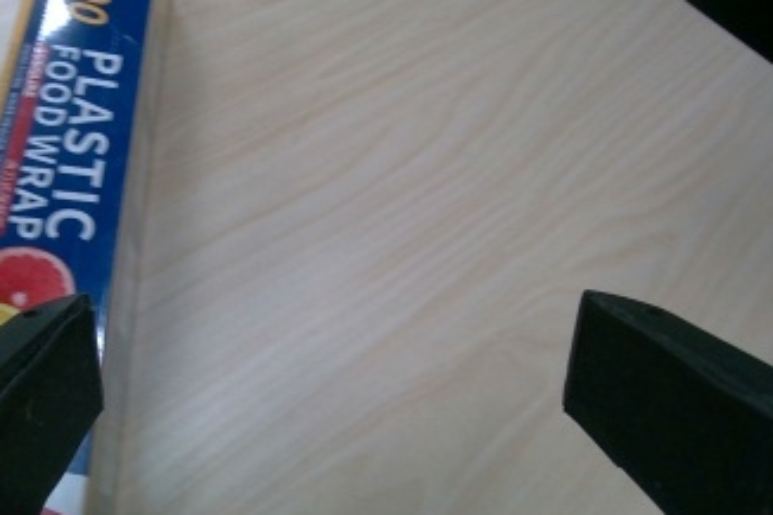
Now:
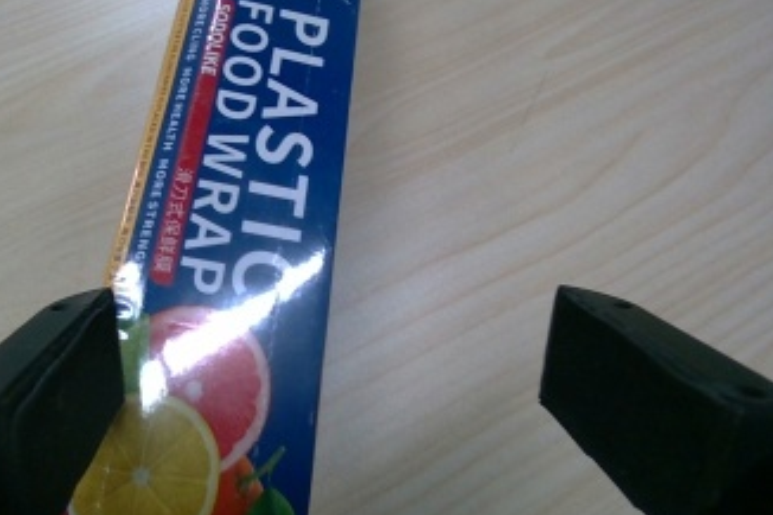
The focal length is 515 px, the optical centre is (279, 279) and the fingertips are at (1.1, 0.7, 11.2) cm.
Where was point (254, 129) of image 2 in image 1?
[64, 131]
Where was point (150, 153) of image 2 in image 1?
out of view
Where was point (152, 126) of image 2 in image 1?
out of view
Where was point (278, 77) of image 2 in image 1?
[83, 96]
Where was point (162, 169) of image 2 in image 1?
out of view
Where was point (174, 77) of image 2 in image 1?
[4, 99]
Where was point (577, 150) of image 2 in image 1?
[343, 141]
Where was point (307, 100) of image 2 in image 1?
[103, 111]
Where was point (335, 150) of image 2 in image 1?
[123, 142]
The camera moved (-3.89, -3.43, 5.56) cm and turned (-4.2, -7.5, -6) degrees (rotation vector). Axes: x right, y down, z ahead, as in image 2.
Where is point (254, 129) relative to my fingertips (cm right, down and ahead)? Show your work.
In image 1: (64, 131)
Lens distortion: small
Corrected for the turn = (64, 131) rotated by (4.2, 7.5, 6) degrees = (153, 78)
Shift in x = 153 - 254 = -101 px
Pixels from centre = 153 - 279 = -126 px
Depth = (focal length × move right - pixels from centre × move ahead) / shift = (515 × (-3.89) - (-126) × 5.56) / (-101) = (-2003.35 - (-700.56)) / (-101) = -1302.79 / (-101) = 12.9 cm
Right of the camera = (x - centre x) × depth / focal length = (254 - 279) × 12.9 / 515 = -0.6 cm
Down from the camera = (y - centre y) × depth / focal length = (129 - 279) × 12.9 / 515 = -3.8 cm
From the fingertips = (right, down, depth) - fingertips = (-0.6, -3.8, 12.9) - (1.1, 0.7, 11.2) = (-1.7, -4.5, 1.7) cm
Would closing now pinch that exact spot? no
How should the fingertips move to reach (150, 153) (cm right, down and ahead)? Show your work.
In image 1: out of view, so can't triangulate
Depth by eye ≈ 12.2 cm
Right of the camera = (x - centre x) × depth / focal length = (150 - 279) × 12.2 / 515 = -3.1 cm
Down from the camera = (y - centre y) × depth / focal length = (153 - 279) × 12.2 / 515 = -3.0 cm
From the fingertips = (right, down, depth) - fingertips = (-3.1, -3.0, 12.2) - (1.1, 0.7, 11.2) = (-4.2, -3.7, 1.0) cm
Would closing now pinch that exact spot? no
